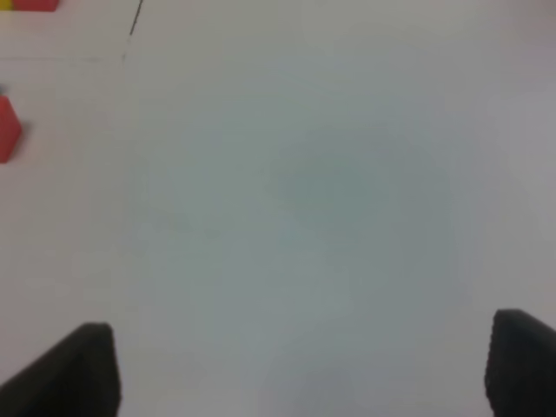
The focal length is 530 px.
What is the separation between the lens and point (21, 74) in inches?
19.86

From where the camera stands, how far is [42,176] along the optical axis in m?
0.435

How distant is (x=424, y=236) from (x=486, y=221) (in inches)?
2.09

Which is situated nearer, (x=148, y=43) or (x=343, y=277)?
(x=343, y=277)

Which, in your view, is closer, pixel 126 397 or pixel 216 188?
pixel 126 397

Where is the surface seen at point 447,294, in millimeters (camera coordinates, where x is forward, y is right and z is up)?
(384, 121, -62)

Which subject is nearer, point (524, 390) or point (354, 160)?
point (524, 390)

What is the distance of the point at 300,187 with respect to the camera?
43.7cm

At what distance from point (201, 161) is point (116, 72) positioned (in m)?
0.141

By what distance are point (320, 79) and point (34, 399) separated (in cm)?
46.4

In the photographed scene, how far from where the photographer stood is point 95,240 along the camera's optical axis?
401 mm

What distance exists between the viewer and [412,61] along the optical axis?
533 millimetres

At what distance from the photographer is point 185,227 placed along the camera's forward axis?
0.411 m

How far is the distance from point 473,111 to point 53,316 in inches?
15.53

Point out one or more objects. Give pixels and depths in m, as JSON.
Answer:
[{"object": "red cube", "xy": [7, 129], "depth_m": 0.436}]

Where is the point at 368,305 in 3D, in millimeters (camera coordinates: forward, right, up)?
(377, 63, -68)

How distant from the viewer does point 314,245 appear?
1.328 ft

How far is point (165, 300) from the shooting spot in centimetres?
37.5
